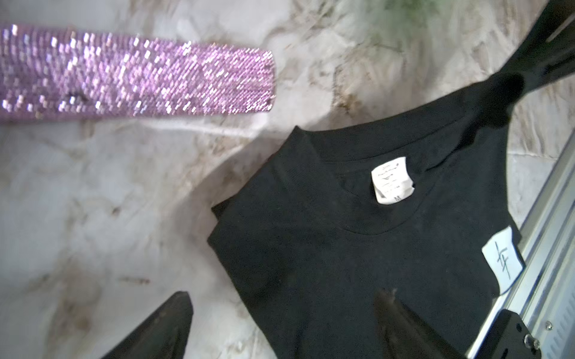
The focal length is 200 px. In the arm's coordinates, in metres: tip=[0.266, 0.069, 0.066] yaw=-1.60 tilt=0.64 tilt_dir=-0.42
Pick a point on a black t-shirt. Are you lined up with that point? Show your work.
Black t-shirt: at (310, 246)
Spot straight below the gripper: (270, 275)
Gap right in the picture ~ 0.028 m
Gap up in the picture ~ 0.016 m
Picture right, in the arm's axes = (cos(yaw), sin(yaw)) = (cos(-1.60), sin(-1.60)) = (-0.029, -1.000)
Picture up, in the arm's axes = (-sin(yaw), cos(yaw)) = (1.000, -0.029)
Move = gap right * picture right + gap up * picture up = 0.028 * (-0.029, -1.000) + 0.016 * (1.000, -0.029) = (0.015, -0.028) m
Target = tip + move = (0.266, 0.069) + (0.015, -0.028) = (0.281, 0.041) m
Length of the move = sqrt(0.015**2 + (-0.028)**2) = 0.032 m
Lined up (within 0.02 m)? 0.032 >= 0.02, so no
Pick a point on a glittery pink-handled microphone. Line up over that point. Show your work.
Glittery pink-handled microphone: at (72, 74)
Spot straight below the gripper: (270, 275)
Gap right in the picture ~ -0.102 m
Gap up in the picture ~ 0.101 m
Picture right, in the arm's axes = (cos(yaw), sin(yaw)) = (cos(-1.60), sin(-1.60)) = (-0.029, -1.000)
Picture up, in the arm's axes = (-sin(yaw), cos(yaw)) = (1.000, -0.029)
Move = gap right * picture right + gap up * picture up = -0.102 * (-0.029, -1.000) + 0.101 * (1.000, -0.029) = (0.104, 0.099) m
Target = tip + move = (0.266, 0.069) + (0.104, 0.099) = (0.370, 0.168) m
Length of the move = sqrt(0.104**2 + 0.099**2) = 0.144 m
Already lined up (within 0.02 m)? 0.144 >= 0.02, so no
